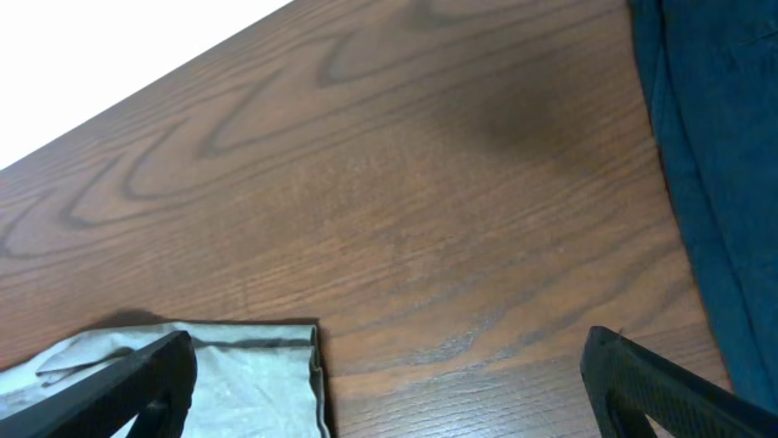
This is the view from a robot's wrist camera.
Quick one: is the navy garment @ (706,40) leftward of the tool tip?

No

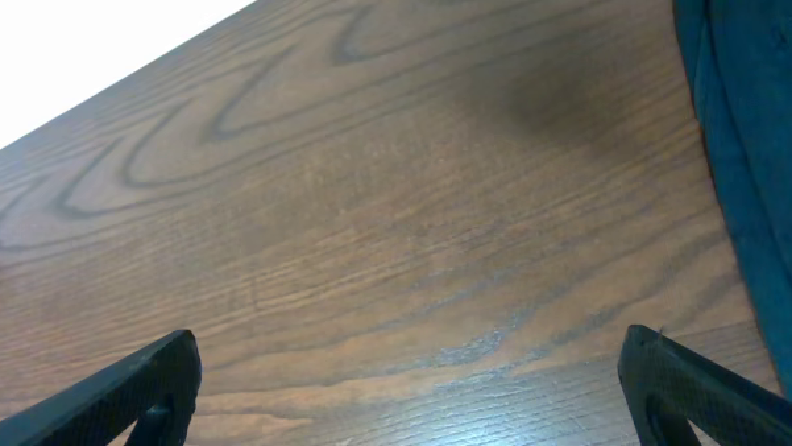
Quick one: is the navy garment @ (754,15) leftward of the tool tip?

No

